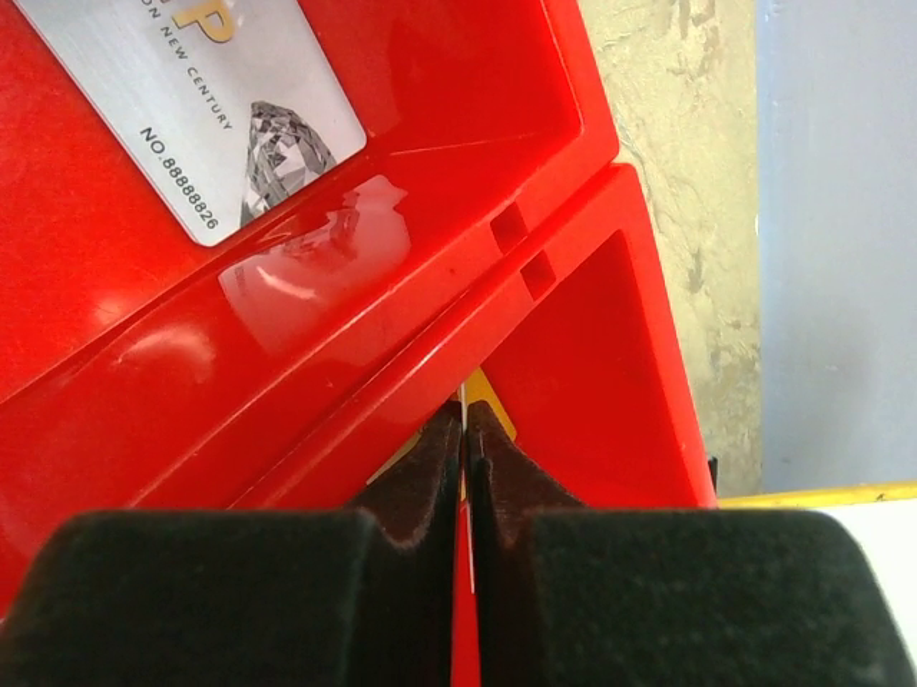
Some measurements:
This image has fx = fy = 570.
**Question:** Straight-line distance, gripper fingertips to the white-grey card seen at column 221, row 96? Use m. Roughly is fine. Number only.
**Answer:** 0.09

